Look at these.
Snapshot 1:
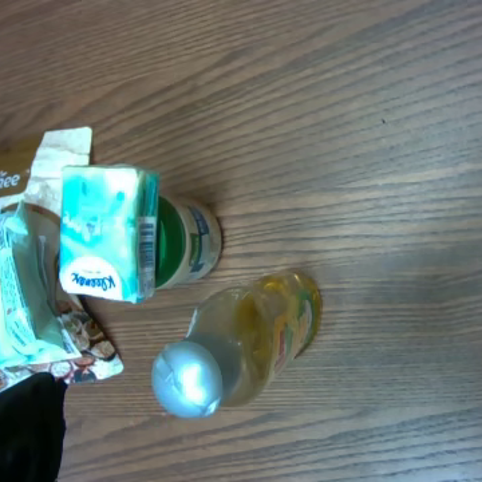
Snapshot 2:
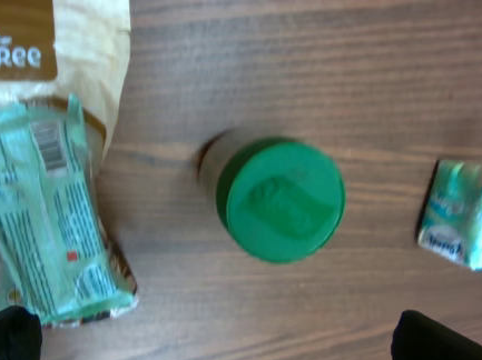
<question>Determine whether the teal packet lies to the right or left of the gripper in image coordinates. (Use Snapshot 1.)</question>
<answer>Left.</answer>
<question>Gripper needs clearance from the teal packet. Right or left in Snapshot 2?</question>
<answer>Left.</answer>
